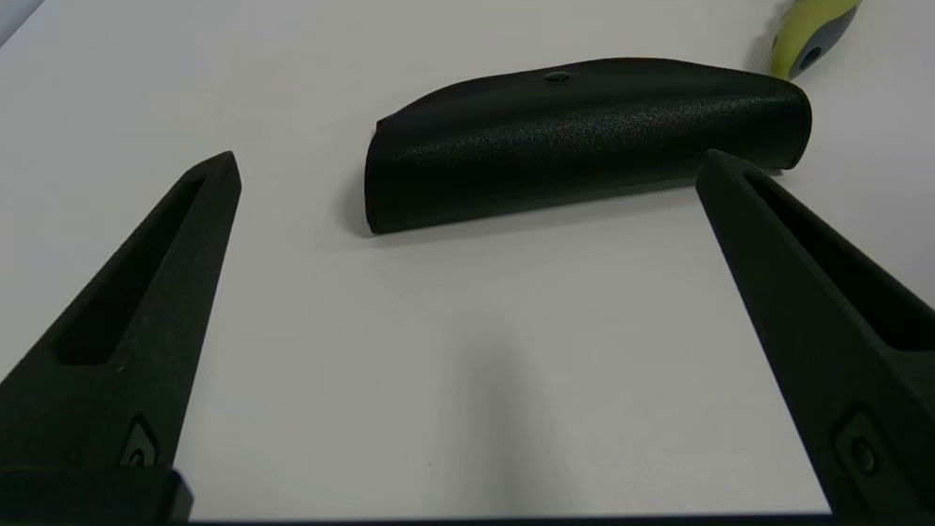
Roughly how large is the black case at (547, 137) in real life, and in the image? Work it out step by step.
Actual size ≈ 16.8 cm
Edge pixels: (366, 166), (805, 96)
Size in pixels = sqrt((805 - 366)^2 + (166 - 96)^2) = 445 px
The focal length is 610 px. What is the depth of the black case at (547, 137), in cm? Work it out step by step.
Distance from the camera = focal length * actual size / size in pixels = 610 * 16.8 / 445 = 23.0 cm
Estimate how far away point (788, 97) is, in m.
0.23
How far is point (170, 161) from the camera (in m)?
0.29
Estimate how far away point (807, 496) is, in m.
0.16
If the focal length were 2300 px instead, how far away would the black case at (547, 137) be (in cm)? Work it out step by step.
Distance from the camera = focal length * actual size / size in pixels = 2300 * 16.8 / 445 = 86.8 cm
